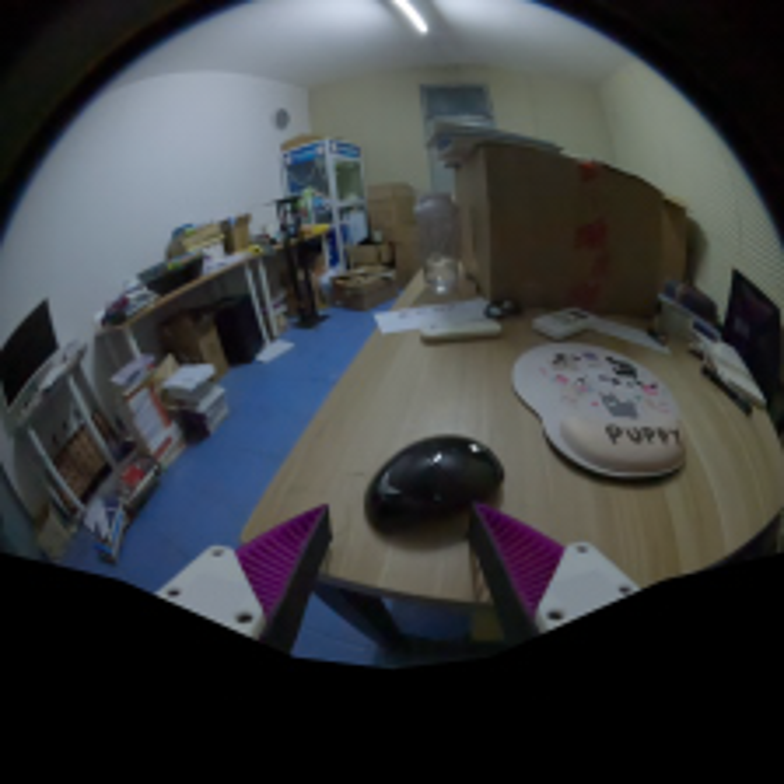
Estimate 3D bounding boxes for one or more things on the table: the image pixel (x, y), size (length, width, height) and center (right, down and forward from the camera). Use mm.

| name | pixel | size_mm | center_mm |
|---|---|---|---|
| black computer mouse | [432, 477] | [101, 54, 30] | [29, 67, 215] |

